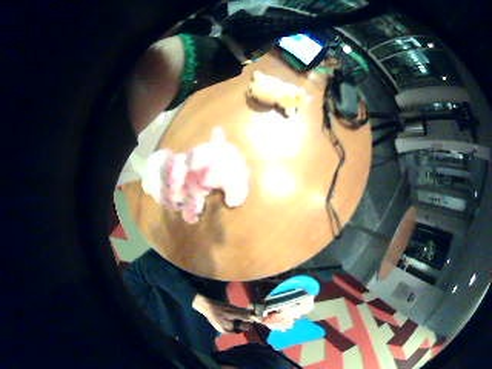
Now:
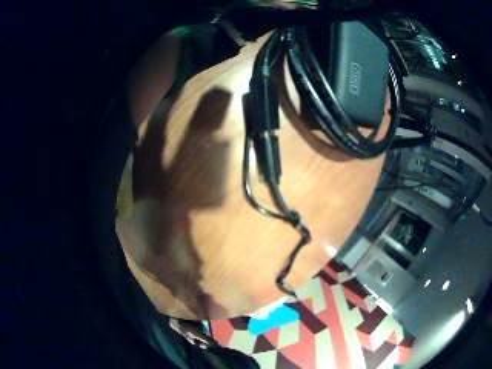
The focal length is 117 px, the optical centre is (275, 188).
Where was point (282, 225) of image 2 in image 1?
[331, 147]
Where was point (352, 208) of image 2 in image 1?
[361, 157]
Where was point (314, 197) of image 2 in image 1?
[340, 140]
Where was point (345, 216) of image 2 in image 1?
[358, 159]
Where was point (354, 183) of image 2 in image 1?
[356, 141]
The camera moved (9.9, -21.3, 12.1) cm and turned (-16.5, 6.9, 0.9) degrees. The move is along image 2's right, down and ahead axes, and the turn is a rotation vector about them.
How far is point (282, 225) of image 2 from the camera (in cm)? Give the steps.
Match in image 1: (331, 147)
Lens distortion: too large to triangulate
Estimated depth: about 11.4 cm
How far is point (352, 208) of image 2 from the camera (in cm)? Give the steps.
Match in image 1: (361, 157)
Lens distortion: too large to triangulate
Estimated depth: about 15.9 cm
